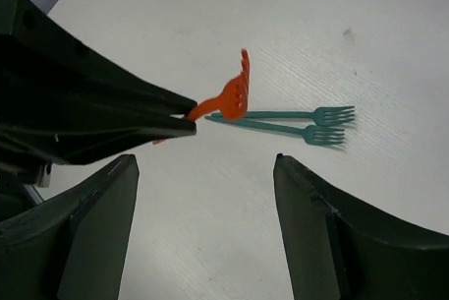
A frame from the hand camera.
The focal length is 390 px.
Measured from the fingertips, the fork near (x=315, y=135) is 32 centimeters away.
